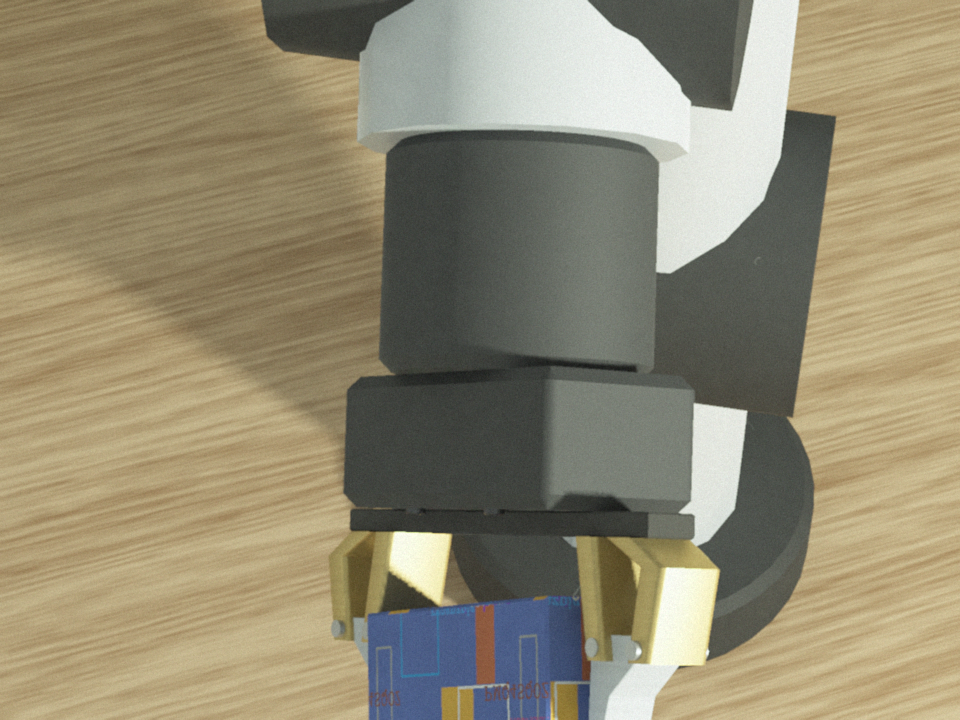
[request] Which one is more distant from the lens: the surface at (457, 412) or the surface at (759, 515)?
[reply] The surface at (759, 515)
[request] Am I right that the surface at (261, 162) is closer to the camera than the surface at (755, 592), or not? (Y/N)
[reply] N
[request] Depth reading at the surface at (478, 568) (metres)? Round it.
[reply] ~1.12 meters
